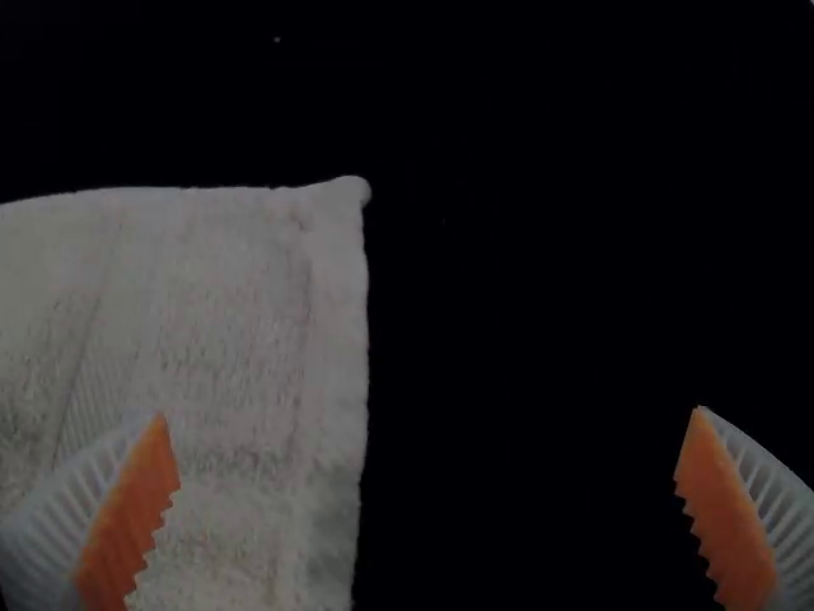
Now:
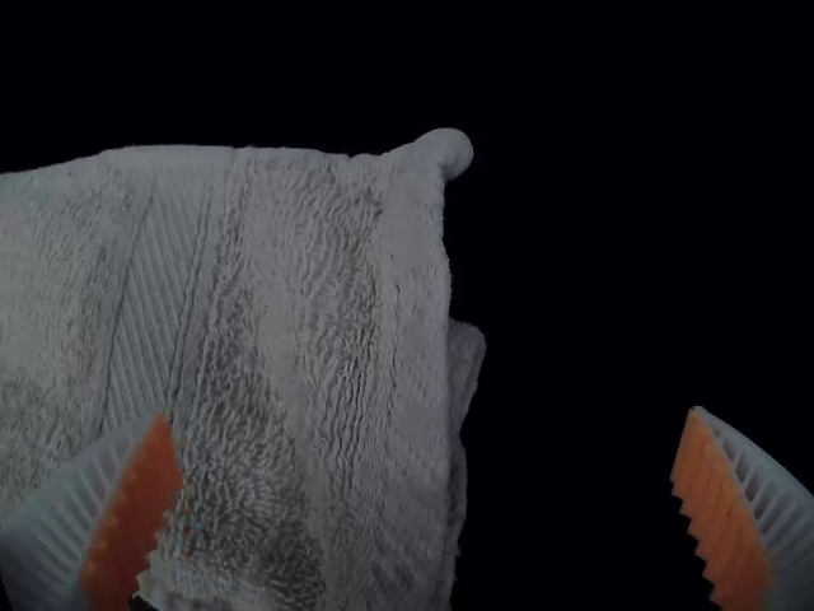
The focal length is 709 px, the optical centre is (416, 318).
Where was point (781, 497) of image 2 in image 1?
on the gripper
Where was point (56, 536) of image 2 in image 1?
on the gripper
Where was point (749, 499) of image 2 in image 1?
on the gripper
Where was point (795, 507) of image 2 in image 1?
on the gripper
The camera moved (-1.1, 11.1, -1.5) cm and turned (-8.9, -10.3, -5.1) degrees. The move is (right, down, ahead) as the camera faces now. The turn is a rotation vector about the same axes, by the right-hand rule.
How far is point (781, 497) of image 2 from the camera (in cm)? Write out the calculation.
Match in image 1: it moves with the camera, so can't triangulate
Depth: about 9.4 cm
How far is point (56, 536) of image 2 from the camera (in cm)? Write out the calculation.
Match in image 1: it moves with the camera, so can't triangulate
Depth: about 8.9 cm
